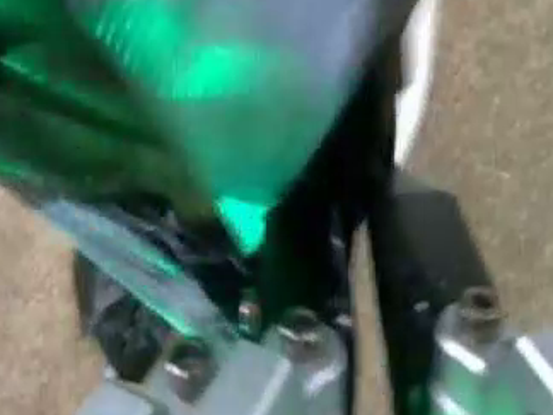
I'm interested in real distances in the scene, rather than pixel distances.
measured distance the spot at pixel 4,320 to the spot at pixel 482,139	31.7 cm
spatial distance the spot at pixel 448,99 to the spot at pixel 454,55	2.3 cm
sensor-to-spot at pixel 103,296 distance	34.0 cm
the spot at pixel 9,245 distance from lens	38.6 cm
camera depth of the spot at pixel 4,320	37.4 cm
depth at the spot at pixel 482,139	31.5 cm
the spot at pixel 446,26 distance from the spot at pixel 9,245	31.1 cm
